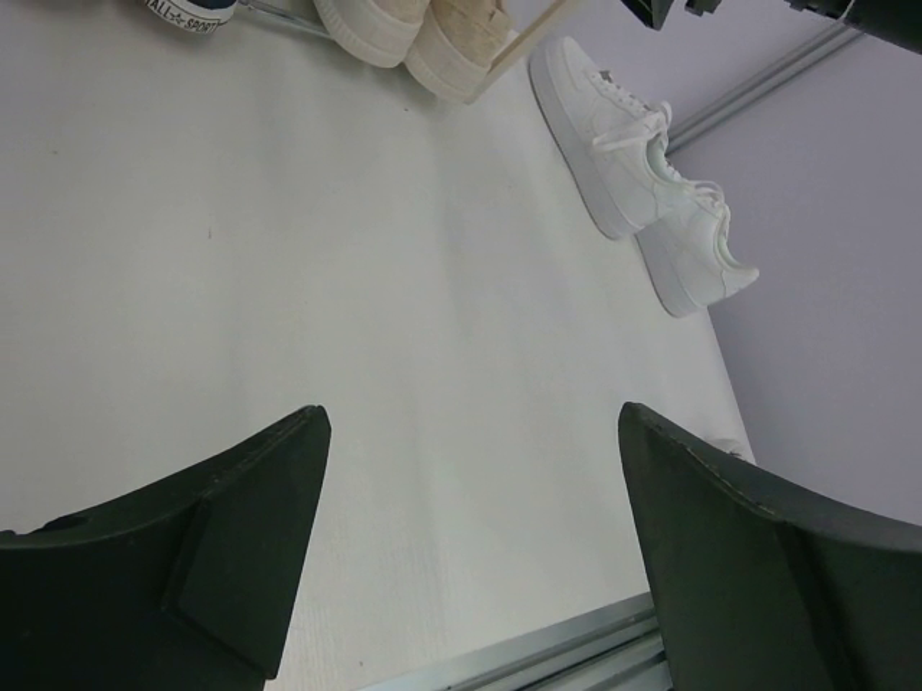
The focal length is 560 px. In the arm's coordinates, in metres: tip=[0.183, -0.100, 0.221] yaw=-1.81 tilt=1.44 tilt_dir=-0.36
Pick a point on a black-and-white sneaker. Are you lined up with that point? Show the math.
Black-and-white sneaker: pixel (203, 22)
Going straight down, the gripper lands at: (203, 534)
Error right in the image ~ -0.088 m
Error up in the image ~ 0.293 m
Image right, in the arm's axes = (cos(yaw), sin(yaw)) = (cos(-1.81), sin(-1.81)) = (-0.237, -0.972)
Image up, in the arm's axes = (-sin(yaw), cos(yaw)) = (0.972, -0.237)
Move = error right * image right + error up * image up = -0.088 * (-0.237, -0.972) + 0.293 * (0.972, -0.237) = (0.306, 0.016) m
Target = tip + move = (0.183, -0.100) + (0.306, 0.016) = (0.489, -0.084) m
Distance to move = sqrt(0.306**2 + 0.016**2) = 0.306 m
Lined up (within 0.02 m)? 0.306 >= 0.02, so no
